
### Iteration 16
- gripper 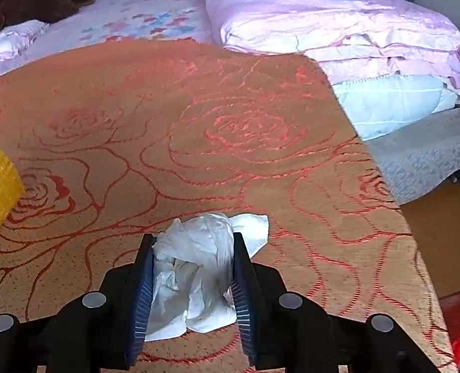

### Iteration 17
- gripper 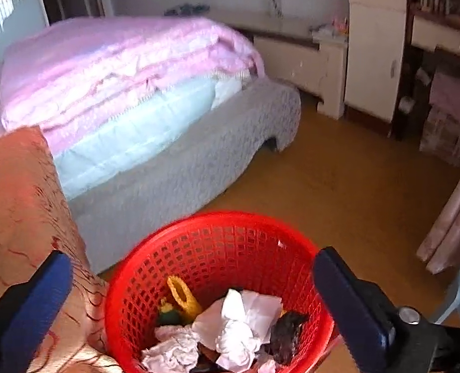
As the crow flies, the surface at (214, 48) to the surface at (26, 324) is 105.5 centimetres.
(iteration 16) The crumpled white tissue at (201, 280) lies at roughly 9.9 centimetres from the camera.
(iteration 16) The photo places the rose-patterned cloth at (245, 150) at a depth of 23.1 centimetres.
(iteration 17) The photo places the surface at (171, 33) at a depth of 89.9 centimetres.
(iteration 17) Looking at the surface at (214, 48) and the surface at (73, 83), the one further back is the surface at (214, 48).
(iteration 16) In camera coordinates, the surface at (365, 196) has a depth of 19.9 centimetres.
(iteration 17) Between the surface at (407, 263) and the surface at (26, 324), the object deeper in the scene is the surface at (407, 263).
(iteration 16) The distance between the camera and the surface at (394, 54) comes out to 66.4 centimetres.
